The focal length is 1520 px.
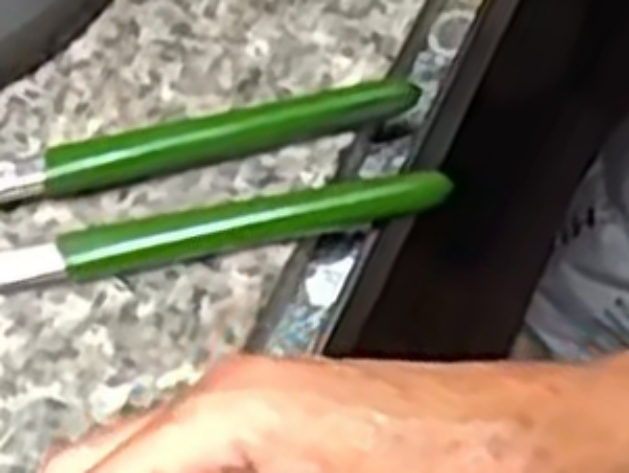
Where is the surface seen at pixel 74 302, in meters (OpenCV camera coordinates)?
(-0.066, 0.018, 0.417)

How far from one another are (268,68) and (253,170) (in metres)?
0.04

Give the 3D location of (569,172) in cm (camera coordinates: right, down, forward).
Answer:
(19.0, -4.8, 118.5)

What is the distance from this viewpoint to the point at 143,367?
408 mm

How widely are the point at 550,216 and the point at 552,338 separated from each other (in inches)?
3.85

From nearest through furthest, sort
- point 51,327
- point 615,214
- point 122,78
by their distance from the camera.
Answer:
point 51,327 → point 122,78 → point 615,214

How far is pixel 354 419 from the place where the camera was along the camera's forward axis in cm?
30.9

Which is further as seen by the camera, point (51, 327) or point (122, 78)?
point (122, 78)

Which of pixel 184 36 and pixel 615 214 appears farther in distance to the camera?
pixel 615 214

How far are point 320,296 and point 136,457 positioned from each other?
13.3 centimetres

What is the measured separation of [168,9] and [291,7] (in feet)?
0.12

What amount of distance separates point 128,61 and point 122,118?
2.0 cm

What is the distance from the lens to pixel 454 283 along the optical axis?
3.790ft

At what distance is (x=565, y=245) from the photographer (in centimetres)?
117.1

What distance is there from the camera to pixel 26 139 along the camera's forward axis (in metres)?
0.44

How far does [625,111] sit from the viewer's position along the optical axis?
1.22 meters

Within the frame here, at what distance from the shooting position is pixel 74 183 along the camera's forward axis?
426 mm

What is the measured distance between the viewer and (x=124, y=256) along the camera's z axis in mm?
416

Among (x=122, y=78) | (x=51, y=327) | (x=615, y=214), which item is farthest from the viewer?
(x=615, y=214)

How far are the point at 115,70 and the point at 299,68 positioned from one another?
55mm

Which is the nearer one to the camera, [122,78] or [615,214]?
[122,78]

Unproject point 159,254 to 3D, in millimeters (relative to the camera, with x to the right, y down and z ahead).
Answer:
(-43, 5, 417)

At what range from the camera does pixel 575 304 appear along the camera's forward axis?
1169 mm
